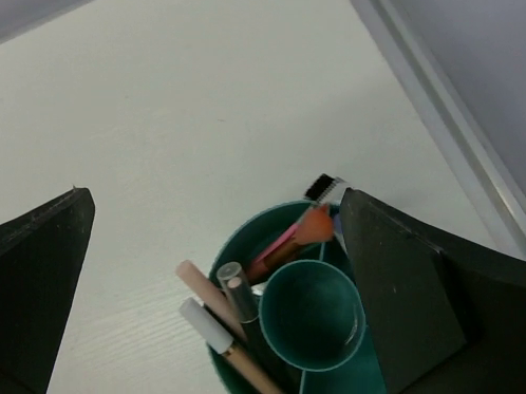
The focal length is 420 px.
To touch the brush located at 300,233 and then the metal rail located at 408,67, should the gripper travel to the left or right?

Right.

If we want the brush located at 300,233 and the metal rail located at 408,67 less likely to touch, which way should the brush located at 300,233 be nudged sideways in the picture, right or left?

Left.

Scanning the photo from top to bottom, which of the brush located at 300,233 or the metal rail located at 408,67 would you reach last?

The brush.

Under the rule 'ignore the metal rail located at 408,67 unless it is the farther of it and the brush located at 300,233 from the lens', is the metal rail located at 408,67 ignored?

No.

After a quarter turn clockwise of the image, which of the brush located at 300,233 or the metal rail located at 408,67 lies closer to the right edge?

The metal rail.

